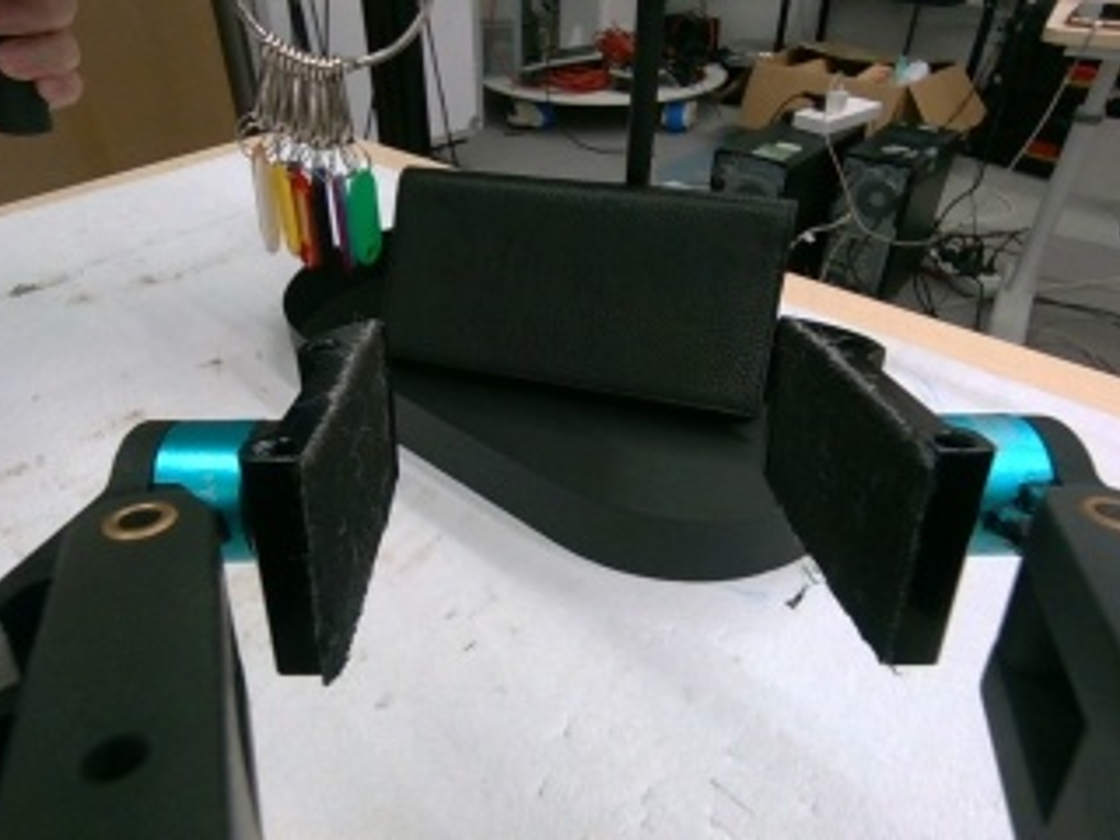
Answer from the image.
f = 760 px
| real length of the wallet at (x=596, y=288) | 182 millimeters |
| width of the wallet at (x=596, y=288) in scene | 94 millimeters |
